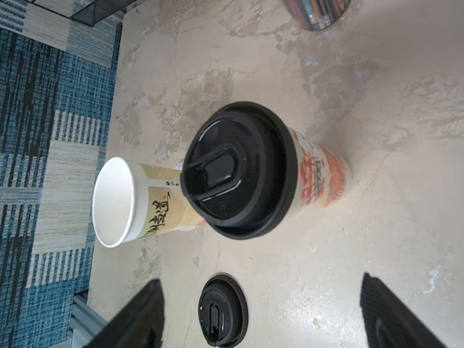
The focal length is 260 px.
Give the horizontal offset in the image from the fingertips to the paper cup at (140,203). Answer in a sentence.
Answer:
Lining my fingers up with the paper cup at (140,203) takes a sideways move of 12.5 centimeters to the left.
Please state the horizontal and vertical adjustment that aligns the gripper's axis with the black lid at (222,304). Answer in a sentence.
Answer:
The in-plane displacement from the gripper axis to the black lid at (222,304) amounts to 5.9 centimeters to the left and 26.0 centimeters down.
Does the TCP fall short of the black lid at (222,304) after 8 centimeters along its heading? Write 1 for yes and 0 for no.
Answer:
1
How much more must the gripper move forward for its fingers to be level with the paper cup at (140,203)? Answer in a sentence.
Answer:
Measured along the approach axis, the fingertips are short of the paper cup at (140,203) by 14.8 centimeters.
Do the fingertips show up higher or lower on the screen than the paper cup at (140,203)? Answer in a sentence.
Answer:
In the camera image, the fingertips appear lower than the paper cup at (140,203).
